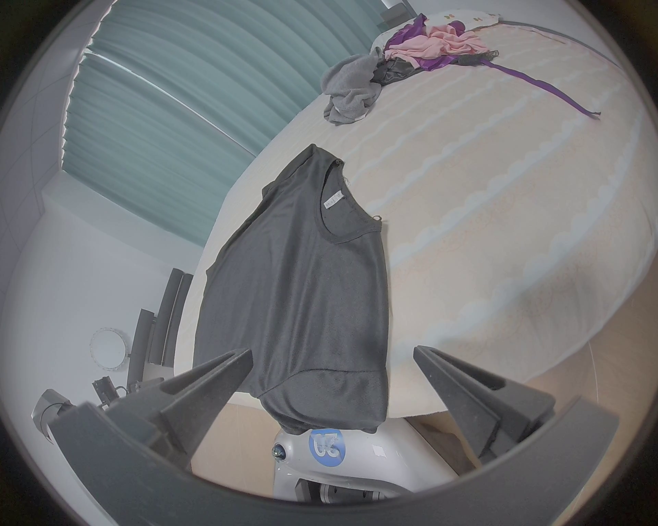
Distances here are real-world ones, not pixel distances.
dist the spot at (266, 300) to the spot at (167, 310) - 229.1 centimetres
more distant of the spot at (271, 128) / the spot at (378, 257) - The spot at (271, 128)
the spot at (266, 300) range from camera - 25.9 centimetres
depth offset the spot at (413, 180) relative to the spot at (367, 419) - 6.1 centimetres
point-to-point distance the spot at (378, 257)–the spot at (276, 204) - 29.9 centimetres
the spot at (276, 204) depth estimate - 38.2 centimetres
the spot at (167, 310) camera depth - 159.3 centimetres
